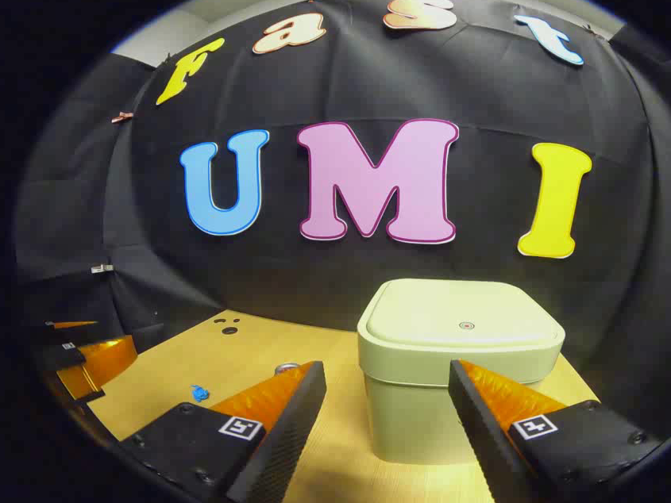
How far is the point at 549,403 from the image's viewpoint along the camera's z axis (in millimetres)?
58

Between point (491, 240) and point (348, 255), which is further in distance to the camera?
point (348, 255)

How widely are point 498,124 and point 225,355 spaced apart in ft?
3.032

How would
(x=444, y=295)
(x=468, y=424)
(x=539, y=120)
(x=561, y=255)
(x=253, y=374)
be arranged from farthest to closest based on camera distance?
(x=253, y=374) → (x=561, y=255) → (x=539, y=120) → (x=444, y=295) → (x=468, y=424)

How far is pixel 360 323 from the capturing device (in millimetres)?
223

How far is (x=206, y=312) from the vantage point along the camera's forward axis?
87.7 centimetres

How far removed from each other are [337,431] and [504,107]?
31.05 inches

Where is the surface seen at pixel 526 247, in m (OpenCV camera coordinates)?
(0.413, -0.014, 0.444)

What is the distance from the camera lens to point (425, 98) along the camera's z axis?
0.419m

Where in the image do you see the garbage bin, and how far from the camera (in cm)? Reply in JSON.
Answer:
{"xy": [418, 361], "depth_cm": 16.8}

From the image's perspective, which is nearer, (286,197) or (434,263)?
(434,263)

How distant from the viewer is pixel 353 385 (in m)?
0.479

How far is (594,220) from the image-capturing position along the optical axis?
1.146 ft

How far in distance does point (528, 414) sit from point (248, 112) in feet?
2.459

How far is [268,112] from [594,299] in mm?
1015

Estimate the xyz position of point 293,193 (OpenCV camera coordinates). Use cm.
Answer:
(-10.3, -15.5, 58.4)

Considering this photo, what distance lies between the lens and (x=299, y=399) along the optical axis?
98mm

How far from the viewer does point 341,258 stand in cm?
60.7
